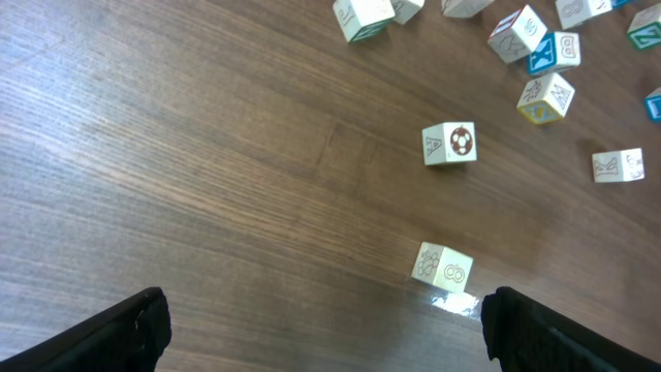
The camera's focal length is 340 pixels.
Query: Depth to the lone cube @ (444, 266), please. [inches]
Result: 9.8 in from the camera.
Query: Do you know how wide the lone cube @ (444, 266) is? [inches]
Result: Around 1.5 in, I'd say.
